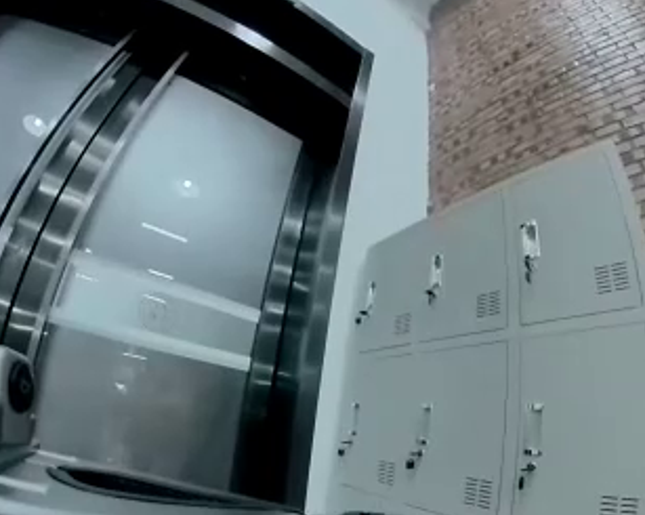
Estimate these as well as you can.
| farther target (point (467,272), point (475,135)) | Point (475,135) |
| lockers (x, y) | (515,375) |
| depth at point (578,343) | 48.1 cm |
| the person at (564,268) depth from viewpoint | No person in this image |
